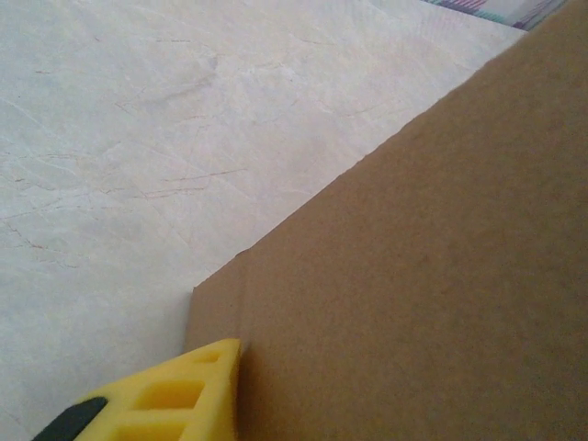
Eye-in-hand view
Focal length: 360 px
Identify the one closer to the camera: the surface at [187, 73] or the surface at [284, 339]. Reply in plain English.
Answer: The surface at [284, 339] is closer.
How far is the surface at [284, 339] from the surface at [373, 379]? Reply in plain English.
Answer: The distance is about 2.8 centimetres.
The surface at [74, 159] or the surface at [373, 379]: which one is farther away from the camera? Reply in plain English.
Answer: The surface at [74, 159].
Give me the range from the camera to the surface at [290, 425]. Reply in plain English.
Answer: Maybe 6.7 centimetres.
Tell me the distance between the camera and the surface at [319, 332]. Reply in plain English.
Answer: The surface at [319, 332] sits about 6.8 centimetres away.
